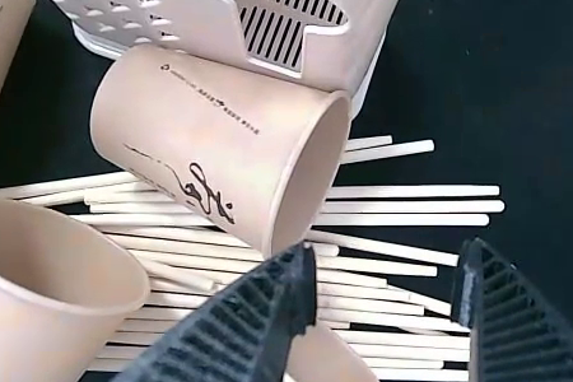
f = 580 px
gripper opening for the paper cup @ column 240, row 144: 5.6 cm.
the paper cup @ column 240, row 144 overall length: 10.2 cm.
